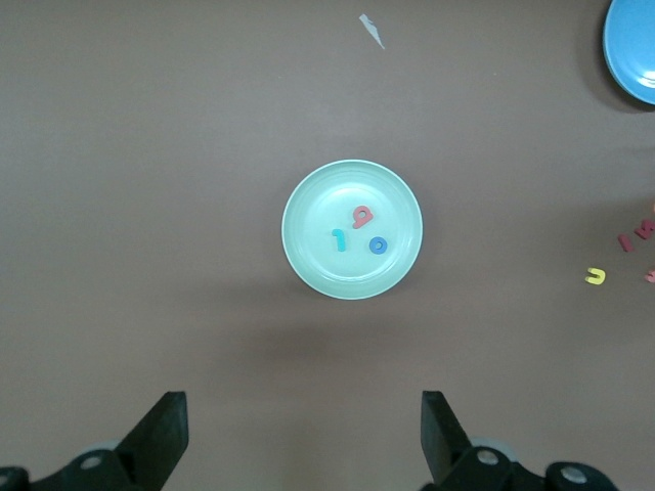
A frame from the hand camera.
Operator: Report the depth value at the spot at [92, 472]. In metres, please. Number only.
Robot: 0.099
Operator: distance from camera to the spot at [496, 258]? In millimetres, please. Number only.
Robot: 593
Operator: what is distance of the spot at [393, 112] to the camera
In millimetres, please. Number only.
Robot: 559
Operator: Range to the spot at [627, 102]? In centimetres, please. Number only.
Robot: 56.5
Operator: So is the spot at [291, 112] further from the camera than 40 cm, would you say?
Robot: Yes
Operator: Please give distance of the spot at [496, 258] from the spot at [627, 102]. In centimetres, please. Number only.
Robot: 28.7
